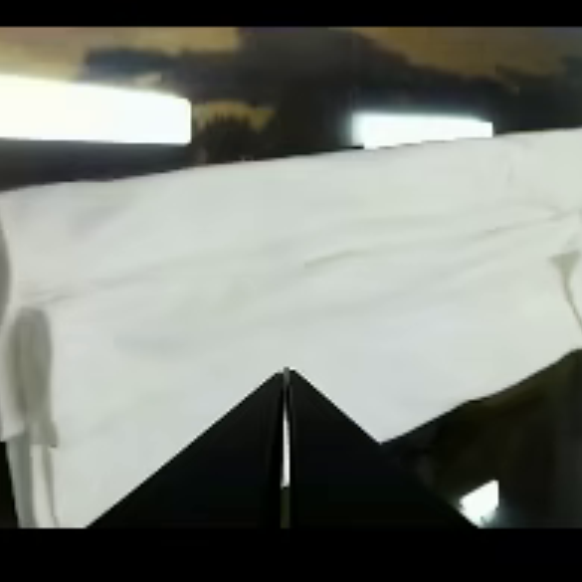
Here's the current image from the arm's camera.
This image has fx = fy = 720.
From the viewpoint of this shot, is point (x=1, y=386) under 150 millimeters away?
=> No.
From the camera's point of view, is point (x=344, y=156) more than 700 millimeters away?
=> No.
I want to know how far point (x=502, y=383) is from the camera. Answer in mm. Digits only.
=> 535
